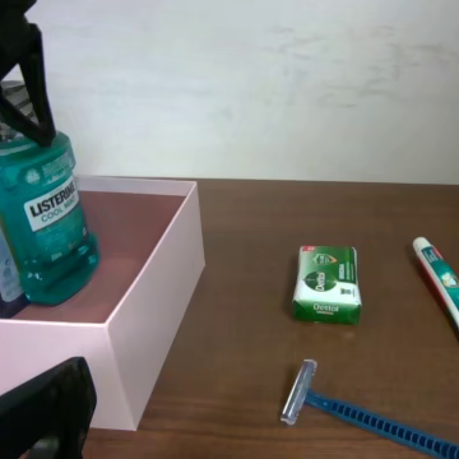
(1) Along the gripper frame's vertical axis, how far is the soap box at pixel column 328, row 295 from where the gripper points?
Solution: Down: 0.124 metres
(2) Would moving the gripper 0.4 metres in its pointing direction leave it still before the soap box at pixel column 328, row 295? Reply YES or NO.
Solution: NO
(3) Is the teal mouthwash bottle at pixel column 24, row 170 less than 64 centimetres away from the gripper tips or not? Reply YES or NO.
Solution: YES
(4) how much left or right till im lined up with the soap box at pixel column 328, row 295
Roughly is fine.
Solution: Right: 1 inch
